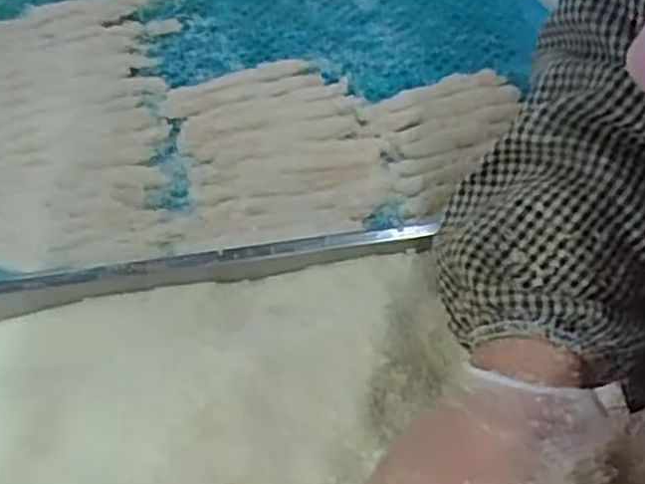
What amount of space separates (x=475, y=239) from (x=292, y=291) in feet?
0.601

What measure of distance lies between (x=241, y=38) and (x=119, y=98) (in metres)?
0.125

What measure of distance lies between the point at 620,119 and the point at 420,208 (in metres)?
0.252

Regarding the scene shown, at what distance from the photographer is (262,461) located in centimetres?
41.4

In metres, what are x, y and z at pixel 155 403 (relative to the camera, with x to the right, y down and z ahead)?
(-0.094, 0.091, 0.427)

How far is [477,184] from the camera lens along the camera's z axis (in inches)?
14.40

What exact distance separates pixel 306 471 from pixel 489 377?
0.496 ft

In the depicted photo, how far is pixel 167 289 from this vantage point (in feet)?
1.598

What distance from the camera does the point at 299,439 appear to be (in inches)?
16.76

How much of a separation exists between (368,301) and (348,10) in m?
0.340

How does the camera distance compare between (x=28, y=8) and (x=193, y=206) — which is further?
(x=28, y=8)

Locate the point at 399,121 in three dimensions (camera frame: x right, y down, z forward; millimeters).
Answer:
(61, -95, 617)

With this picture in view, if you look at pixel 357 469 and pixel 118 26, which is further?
pixel 118 26

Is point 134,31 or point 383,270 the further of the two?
point 134,31

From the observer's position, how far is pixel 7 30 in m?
0.684

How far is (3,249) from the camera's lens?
1.826ft

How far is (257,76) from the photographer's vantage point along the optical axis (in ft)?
2.125

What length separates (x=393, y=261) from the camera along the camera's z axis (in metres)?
0.496

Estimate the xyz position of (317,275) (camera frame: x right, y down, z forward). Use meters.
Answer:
(-0.004, 0.022, 0.493)

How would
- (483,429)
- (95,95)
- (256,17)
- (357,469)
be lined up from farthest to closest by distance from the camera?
(256,17) > (95,95) > (357,469) > (483,429)

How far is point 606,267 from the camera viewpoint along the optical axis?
324 mm

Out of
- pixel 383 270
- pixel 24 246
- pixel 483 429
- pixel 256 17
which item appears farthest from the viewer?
pixel 256 17

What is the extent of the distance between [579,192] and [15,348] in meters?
0.353
